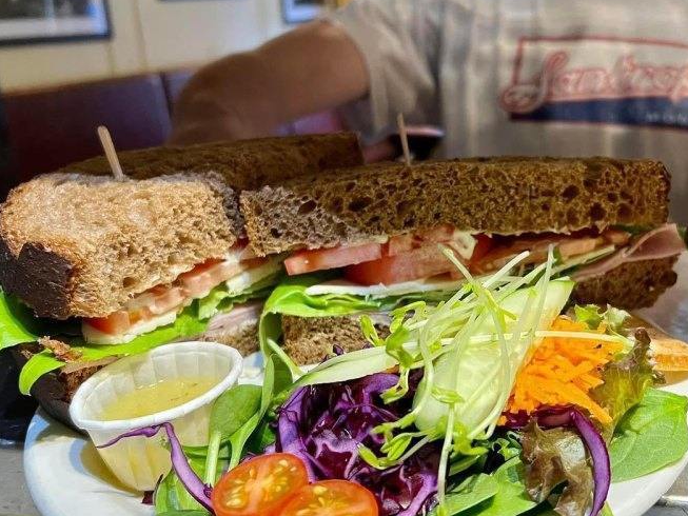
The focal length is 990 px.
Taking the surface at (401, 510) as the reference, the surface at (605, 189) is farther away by 14.1 cm.
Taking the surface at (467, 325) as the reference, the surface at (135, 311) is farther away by 7.2 cm.
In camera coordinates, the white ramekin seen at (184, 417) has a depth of 33.5 cm.
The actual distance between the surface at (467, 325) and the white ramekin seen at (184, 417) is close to 10.0 cm.
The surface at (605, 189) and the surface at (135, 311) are 20.8 cm apart.
